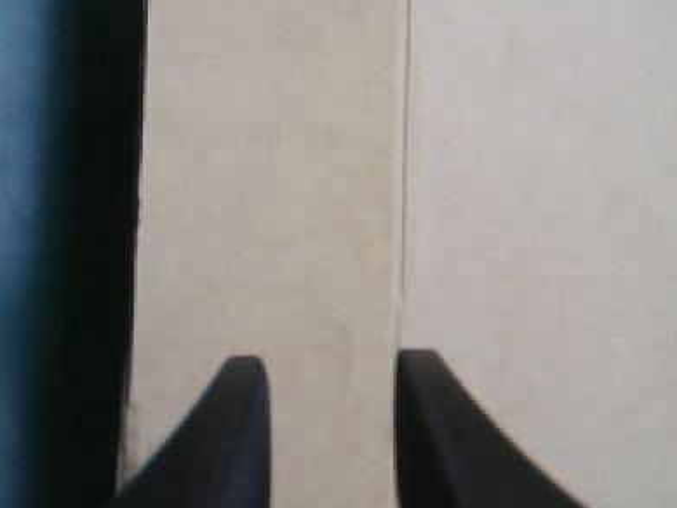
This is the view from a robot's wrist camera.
Depth-wise, pixel (312, 73) or pixel (578, 206): which comes first?
Options: pixel (578, 206) | pixel (312, 73)
pixel (312, 73)
Depth-wise, pixel (98, 463) or pixel (329, 108): which comes first?
Options: pixel (329, 108) | pixel (98, 463)
pixel (98, 463)
Depth-wise, pixel (347, 70) or pixel (230, 2): which comes first?
Options: pixel (347, 70) | pixel (230, 2)
pixel (230, 2)
Could you estimate how far pixel (321, 289) is from the camera?
Options: 132mm | 242mm | 72mm
242mm
